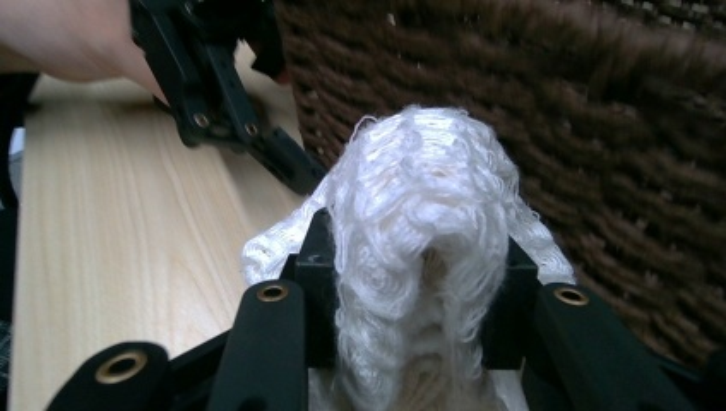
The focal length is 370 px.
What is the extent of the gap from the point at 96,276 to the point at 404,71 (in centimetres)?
17.0

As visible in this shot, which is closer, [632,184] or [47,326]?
[632,184]

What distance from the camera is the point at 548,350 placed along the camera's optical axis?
6.0cm

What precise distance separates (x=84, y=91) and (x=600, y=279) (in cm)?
35.0

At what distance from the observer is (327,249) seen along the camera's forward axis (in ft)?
0.261

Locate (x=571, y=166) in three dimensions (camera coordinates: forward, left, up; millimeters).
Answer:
(91, -51, 9)

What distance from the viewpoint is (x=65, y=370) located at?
14.9cm

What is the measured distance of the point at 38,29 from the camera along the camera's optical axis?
19.2cm

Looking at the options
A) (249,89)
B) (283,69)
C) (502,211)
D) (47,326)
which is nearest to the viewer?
(502,211)

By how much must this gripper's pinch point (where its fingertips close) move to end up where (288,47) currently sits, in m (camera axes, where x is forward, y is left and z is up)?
(0.042, 0.040, 0.072)

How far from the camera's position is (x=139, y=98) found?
275 millimetres

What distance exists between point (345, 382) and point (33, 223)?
8.40 inches

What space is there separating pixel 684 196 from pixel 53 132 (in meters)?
0.329

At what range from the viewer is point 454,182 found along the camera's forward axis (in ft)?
0.230

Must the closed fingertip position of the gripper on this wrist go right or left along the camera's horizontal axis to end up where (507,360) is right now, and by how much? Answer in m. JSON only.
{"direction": "right", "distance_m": 0.021}

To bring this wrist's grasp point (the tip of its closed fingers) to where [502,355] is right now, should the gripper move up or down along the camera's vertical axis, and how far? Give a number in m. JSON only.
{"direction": "down", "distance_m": 0.025}

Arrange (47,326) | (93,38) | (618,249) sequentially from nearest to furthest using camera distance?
(618,249) < (47,326) < (93,38)

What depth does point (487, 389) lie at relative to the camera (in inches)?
3.27

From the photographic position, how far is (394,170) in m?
0.075

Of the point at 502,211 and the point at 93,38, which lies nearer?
the point at 502,211

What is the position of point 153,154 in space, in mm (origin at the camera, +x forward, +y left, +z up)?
(232, 131, 32)

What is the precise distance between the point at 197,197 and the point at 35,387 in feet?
0.343

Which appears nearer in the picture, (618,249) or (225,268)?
(618,249)

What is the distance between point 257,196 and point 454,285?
0.522 feet

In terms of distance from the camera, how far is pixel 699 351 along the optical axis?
9.3cm

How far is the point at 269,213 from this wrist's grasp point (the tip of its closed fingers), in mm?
105

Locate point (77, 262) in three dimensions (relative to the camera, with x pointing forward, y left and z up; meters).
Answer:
(0.182, 0.140, -0.028)
